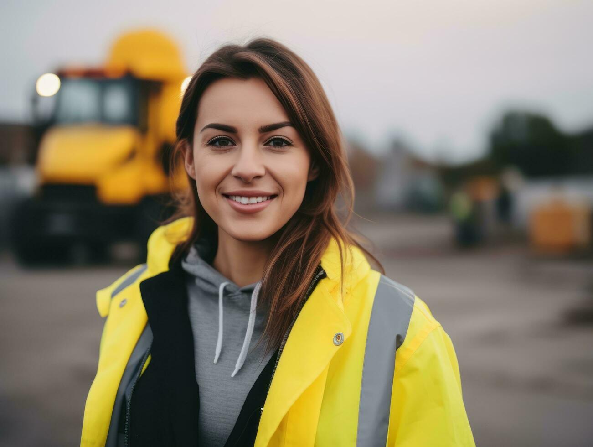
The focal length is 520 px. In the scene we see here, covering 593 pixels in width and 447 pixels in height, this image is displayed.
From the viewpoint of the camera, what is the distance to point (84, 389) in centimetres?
393

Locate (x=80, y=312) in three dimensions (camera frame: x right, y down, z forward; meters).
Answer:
(-2.57, 1.06, 6.18)

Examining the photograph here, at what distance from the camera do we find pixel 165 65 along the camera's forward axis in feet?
29.3

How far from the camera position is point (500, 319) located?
6047 millimetres

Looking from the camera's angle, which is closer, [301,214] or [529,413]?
[301,214]

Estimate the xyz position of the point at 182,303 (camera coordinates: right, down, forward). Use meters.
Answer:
(-0.36, 0.25, 1.65)

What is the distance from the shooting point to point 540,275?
29.6 feet

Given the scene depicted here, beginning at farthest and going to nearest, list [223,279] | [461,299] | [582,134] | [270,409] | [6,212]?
[582,134] > [6,212] > [461,299] > [223,279] > [270,409]

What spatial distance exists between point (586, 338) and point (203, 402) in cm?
507

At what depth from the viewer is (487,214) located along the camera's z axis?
1369cm

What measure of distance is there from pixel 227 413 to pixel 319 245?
55 centimetres

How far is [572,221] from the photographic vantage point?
38.1 ft

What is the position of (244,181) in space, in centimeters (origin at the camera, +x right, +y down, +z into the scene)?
(-15, -12, 146)

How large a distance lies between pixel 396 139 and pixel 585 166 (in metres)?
10.8

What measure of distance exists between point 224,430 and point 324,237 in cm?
62

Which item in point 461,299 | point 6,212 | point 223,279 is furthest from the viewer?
point 6,212

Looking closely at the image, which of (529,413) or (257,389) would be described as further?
(529,413)

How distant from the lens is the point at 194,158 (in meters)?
1.58

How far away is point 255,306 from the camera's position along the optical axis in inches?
60.7

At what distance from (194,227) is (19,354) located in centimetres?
380

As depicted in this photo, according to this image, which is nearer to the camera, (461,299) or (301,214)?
(301,214)

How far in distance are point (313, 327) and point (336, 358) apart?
10cm

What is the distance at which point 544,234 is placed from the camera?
1210 centimetres
